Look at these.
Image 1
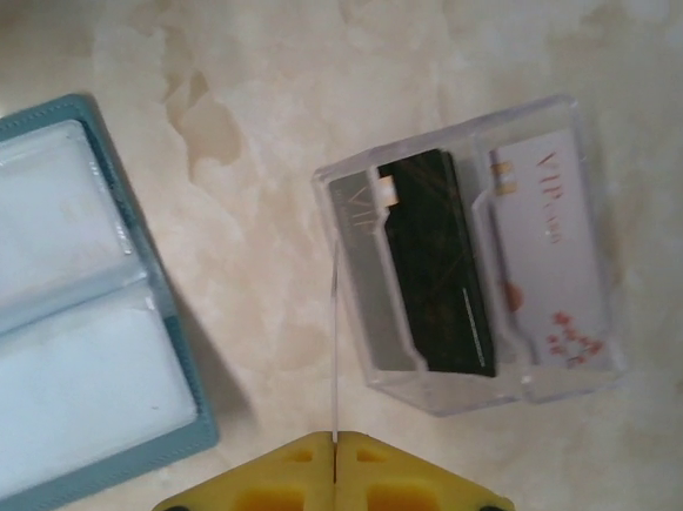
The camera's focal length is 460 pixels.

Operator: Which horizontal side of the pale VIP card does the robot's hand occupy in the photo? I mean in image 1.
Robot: left
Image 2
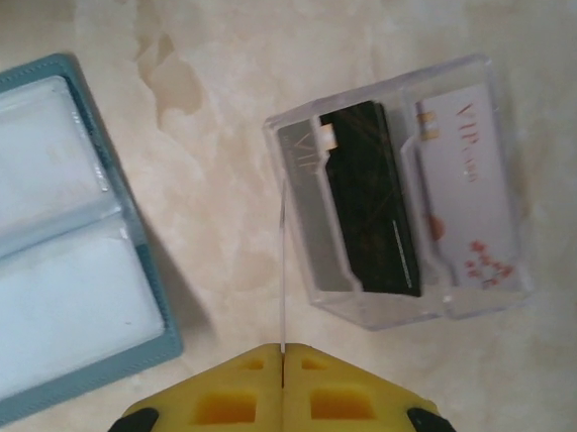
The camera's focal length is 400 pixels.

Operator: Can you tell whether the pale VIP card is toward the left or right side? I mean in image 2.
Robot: right
